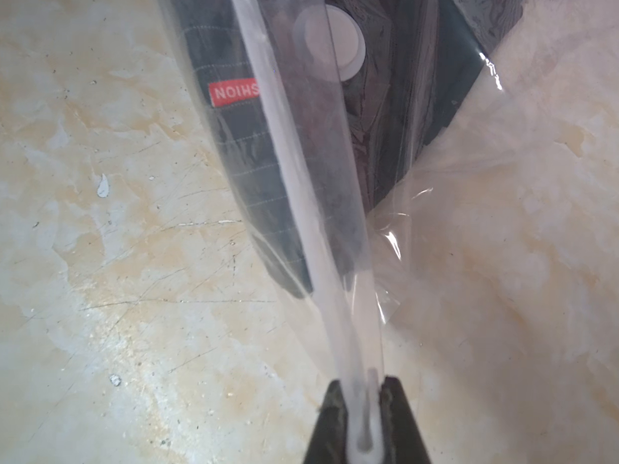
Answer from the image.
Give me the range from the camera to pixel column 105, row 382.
24.6 cm

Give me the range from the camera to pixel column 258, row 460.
23.1 cm

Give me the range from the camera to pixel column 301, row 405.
23.7 cm

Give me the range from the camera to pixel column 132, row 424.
23.9 cm

